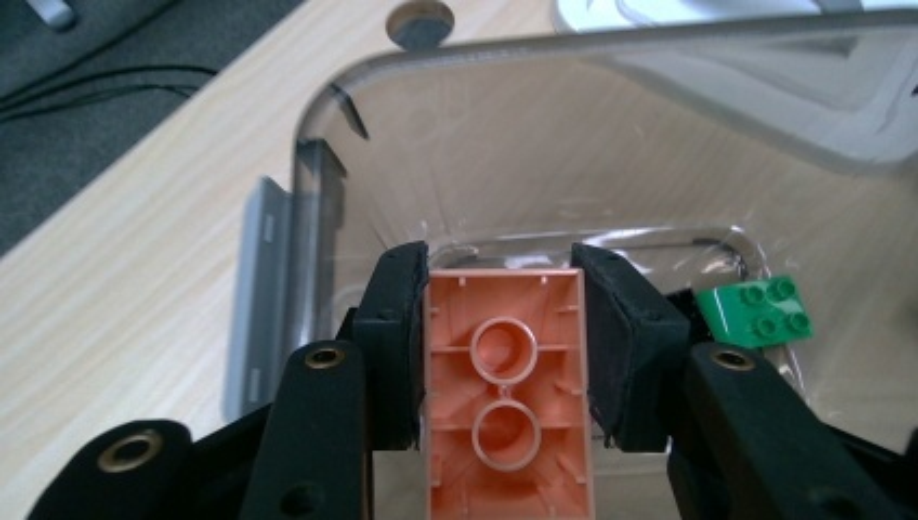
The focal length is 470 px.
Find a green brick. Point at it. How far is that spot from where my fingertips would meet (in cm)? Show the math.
Where the fingertips would meet: at (498, 291), depth ≈ 11.4 cm
Green brick: at (754, 310), depth ≈ 22.9 cm
Ahead = object depth − fingertip depth = 22.9 − 11.4 = 11.5 cm
Right of the fingertips ≈ 13.6 cm
Down from the fingertips ≈ 1.7 cm
Straight-line distance = √(ahead² + right² + down²) = √(11.5² + 13.6² + 1.7²) = 17.9 cm
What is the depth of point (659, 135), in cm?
29.5
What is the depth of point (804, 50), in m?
0.160
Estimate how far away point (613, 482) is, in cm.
22.8
